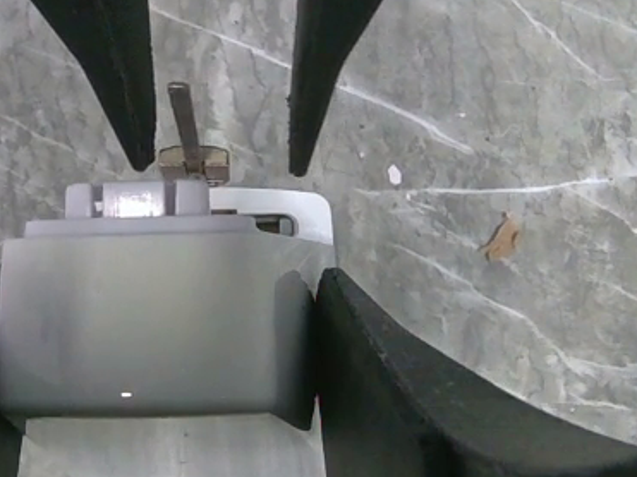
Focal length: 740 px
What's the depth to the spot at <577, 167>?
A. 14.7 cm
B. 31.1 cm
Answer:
B
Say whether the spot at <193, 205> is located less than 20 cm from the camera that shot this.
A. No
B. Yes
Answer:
B
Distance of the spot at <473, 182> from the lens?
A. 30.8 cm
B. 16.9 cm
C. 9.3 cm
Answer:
A
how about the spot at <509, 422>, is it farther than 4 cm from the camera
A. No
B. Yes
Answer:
B
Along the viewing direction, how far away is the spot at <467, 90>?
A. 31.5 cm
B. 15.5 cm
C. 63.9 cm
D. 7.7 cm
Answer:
A
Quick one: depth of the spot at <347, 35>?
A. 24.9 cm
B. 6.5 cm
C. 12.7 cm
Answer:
C
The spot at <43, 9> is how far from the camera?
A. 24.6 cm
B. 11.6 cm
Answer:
B
